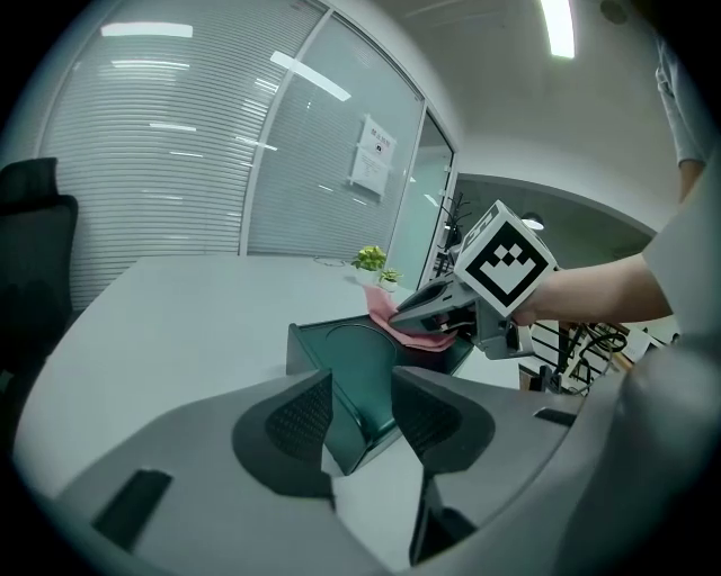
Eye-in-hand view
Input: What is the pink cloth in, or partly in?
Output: The dark green box
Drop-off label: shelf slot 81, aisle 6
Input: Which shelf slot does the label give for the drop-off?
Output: The label gives shelf slot 81.
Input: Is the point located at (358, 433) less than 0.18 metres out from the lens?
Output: yes
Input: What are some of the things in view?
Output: Table, green box, pink cloth, plants, chair, grippers, glass wall
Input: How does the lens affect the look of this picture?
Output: It is a wide fisheye view, with curved lines and dark corners.
